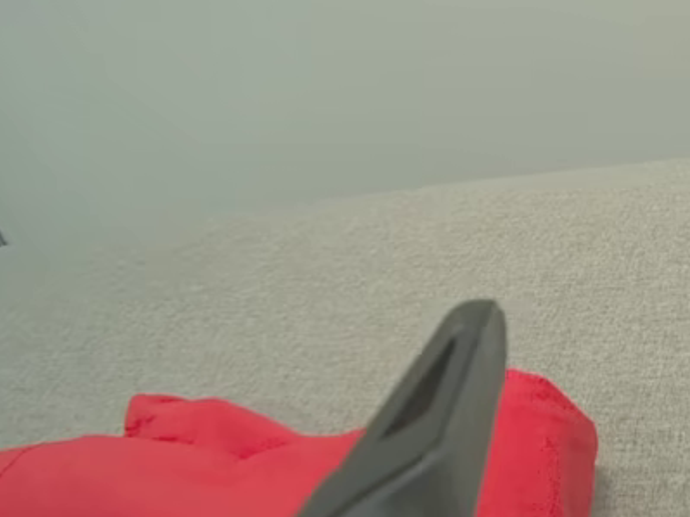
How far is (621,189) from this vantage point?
43.7 cm

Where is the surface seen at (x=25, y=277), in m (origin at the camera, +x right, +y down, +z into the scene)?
(-0.189, 0.012, 0.629)

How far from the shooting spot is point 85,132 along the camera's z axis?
45.25 inches

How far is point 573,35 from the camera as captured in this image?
2.660ft

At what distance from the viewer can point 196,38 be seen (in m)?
1.010

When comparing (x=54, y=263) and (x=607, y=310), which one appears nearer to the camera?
(x=607, y=310)

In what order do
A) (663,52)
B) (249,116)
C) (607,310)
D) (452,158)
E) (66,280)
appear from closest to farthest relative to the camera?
(607,310)
(66,280)
(663,52)
(452,158)
(249,116)

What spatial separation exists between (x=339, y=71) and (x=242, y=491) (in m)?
0.723

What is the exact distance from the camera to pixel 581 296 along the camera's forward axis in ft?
1.156

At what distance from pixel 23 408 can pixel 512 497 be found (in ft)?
0.963

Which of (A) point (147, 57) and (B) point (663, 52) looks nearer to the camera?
(B) point (663, 52)

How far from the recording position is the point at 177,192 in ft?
3.747

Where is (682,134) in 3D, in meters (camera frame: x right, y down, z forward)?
(0.329, -0.126, 0.812)

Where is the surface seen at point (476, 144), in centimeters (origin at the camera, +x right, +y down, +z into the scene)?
(13.7, -12.2, 92.4)

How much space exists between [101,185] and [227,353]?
0.809m

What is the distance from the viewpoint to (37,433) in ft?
1.406

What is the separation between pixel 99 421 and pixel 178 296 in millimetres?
102

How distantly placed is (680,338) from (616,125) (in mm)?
580

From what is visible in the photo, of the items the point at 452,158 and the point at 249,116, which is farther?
the point at 249,116

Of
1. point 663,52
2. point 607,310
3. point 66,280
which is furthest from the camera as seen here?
point 663,52

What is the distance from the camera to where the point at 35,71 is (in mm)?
1130

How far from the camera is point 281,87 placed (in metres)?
0.994

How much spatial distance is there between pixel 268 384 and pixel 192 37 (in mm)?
696
